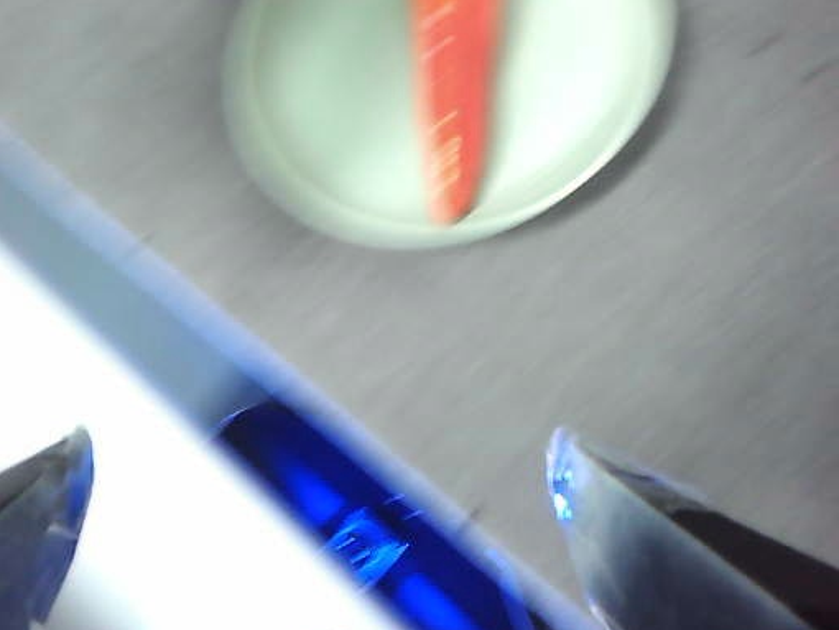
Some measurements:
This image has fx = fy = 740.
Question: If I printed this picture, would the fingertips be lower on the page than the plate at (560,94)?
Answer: yes

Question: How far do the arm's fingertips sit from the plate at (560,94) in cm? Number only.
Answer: 26.8

